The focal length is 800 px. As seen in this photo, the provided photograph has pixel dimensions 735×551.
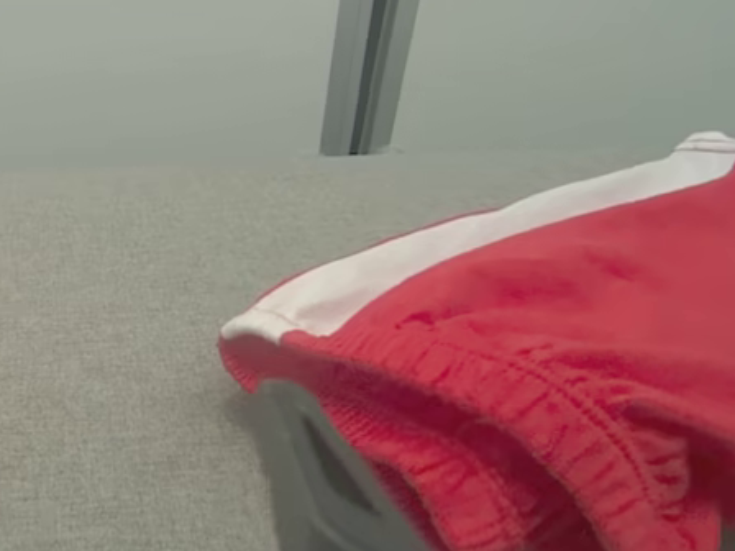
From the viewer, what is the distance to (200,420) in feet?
0.775

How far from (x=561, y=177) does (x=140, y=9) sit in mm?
401

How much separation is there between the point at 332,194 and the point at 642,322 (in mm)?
167

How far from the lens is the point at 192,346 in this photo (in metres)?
0.269

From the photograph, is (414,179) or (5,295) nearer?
(5,295)

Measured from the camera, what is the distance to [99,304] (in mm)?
284

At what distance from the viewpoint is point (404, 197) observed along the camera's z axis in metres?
0.402

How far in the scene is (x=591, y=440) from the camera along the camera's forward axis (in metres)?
0.186

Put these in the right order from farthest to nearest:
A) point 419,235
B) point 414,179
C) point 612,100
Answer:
1. point 612,100
2. point 414,179
3. point 419,235

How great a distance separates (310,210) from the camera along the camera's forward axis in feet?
1.256

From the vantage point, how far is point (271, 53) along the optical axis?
73.4cm

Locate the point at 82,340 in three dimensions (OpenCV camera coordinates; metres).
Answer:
(-0.095, 0.021, 0.263)

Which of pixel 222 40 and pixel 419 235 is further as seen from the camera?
pixel 222 40

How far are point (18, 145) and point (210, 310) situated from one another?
0.496 metres

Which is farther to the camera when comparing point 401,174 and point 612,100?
point 612,100

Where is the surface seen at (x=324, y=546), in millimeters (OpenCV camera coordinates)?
(-4, 26, 79)

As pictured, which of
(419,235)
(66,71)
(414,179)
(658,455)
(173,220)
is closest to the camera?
(658,455)

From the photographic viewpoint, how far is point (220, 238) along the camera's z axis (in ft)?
1.126

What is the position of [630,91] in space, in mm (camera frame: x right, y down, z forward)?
(232, -168, 869)

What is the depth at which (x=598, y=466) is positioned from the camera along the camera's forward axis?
0.609 ft

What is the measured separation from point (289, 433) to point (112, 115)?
677mm

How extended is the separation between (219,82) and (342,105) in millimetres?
119

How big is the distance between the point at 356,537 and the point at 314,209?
12.25 inches
